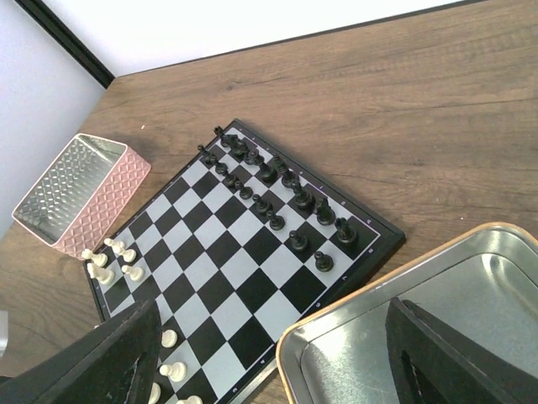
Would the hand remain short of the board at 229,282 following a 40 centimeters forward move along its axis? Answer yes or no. No.
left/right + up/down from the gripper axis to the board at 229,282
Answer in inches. The in-plane displacement from the gripper axis to the board at 229,282 amounts to 1.6 inches to the left and 5.3 inches down.
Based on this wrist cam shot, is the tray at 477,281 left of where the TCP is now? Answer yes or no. No.
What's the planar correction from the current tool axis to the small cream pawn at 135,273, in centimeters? The sideways and vertical offset from the gripper's axis to the small cream pawn at 135,273 is 15.3 centimeters to the left and 15.7 centimeters down.
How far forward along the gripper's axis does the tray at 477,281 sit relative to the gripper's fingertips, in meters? Roughly 0.128 meters.
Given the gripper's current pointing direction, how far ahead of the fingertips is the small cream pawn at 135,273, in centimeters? Looks like 22.5 centimeters.
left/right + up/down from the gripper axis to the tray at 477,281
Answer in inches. The sideways and vertical offset from the gripper's axis to the tray at 477,281 is 6.1 inches to the right and 3.4 inches down.
